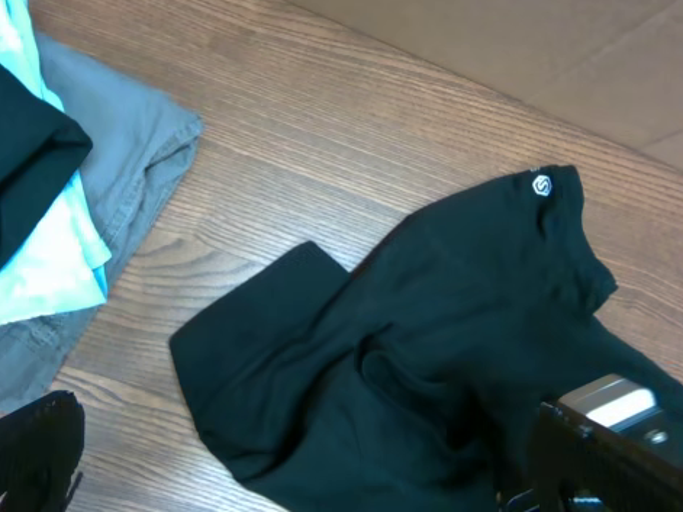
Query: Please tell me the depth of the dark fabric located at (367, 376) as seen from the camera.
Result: 38.8 cm
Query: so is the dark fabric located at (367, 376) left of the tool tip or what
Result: no
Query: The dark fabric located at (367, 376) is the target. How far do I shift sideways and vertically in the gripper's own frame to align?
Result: right 4.8 cm / down 19.1 cm
